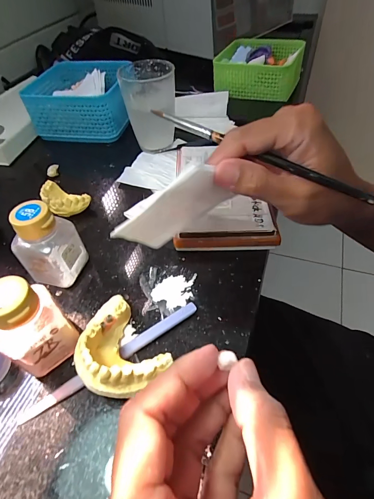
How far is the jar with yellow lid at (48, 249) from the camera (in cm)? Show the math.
Edge pixels: (15, 206), (73, 284)
Real size ≈ 8.1 cm
Apparent size = sqrt((73 - 15)^2 + (284 - 206)^2) = 97 px
Focal length ≈ 300 px
Distance from the camera = focal length * real size / apparent size = 300 * 8.1 / 97 = 25.1 cm
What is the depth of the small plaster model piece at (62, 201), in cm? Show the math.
Edge pixels: (40, 189), (87, 207)
Real size ≈ 5.6 cm
Apparent size = sqrt((87 - 40)^2 + (207 - 189)^2) = 50 px
Distance from the camera = focal length * real size / apparent size = 300 * 5.6 / 50 = 33.6 cm
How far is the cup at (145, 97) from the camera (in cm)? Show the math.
Edge pixels: (148, 59), (148, 152)
Real size ≈ 11.7 cm
Apparent size = 152 - 59 = 93 px
Distance from the camera = focal length * real size / apparent size = 300 * 11.7 / 93 = 37.7 cm
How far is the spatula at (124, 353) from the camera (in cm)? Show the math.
Edge pixels: (16, 423), (195, 306)
Real size ≈ 15.7 cm
Apparent size = sqrt((195 - 16)^2 + (423 - 306)^2) = 214 px
Distance from the camera = focal length * real size / apparent size = 300 * 15.7 / 214 = 22.0 cm
